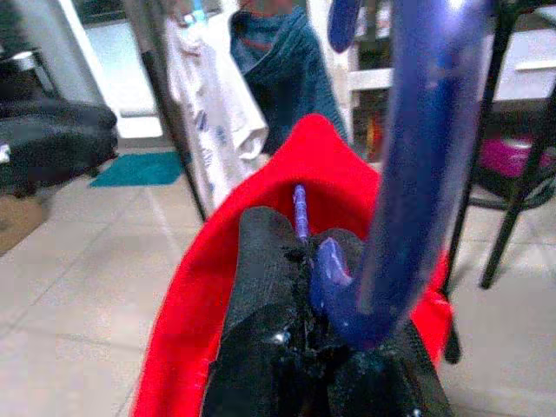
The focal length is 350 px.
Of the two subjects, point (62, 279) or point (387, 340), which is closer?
point (387, 340)

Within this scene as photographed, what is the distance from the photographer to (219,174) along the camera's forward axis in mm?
886

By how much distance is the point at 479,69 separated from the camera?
0.141 ft

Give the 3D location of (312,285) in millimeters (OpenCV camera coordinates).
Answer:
(6, 15, 65)

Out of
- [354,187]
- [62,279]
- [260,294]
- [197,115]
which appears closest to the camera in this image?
[260,294]

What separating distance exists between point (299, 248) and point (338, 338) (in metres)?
0.020

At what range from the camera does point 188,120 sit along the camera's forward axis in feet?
2.696

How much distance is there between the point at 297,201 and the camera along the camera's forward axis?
11.0 centimetres

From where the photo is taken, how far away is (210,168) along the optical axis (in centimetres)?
88.0

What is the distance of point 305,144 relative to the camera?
12.6 centimetres

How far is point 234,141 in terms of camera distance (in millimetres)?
707

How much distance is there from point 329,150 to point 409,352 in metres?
0.078

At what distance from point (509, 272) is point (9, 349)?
4.557 feet

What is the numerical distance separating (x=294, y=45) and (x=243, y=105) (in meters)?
0.135

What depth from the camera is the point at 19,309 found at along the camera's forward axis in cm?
108.5

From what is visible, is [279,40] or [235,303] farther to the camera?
[279,40]

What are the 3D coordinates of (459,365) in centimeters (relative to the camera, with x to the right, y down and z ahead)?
(40.1, 35.7, 77.0)

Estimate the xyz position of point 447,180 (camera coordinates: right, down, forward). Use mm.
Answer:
(23, -3, 47)

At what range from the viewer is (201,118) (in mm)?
820

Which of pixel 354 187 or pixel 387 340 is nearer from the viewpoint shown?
pixel 387 340

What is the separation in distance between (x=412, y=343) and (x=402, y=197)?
0.100ft

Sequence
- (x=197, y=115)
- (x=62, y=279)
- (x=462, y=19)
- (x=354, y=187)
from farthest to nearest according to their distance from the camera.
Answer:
1. (x=62, y=279)
2. (x=197, y=115)
3. (x=354, y=187)
4. (x=462, y=19)

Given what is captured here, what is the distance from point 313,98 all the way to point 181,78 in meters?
0.327
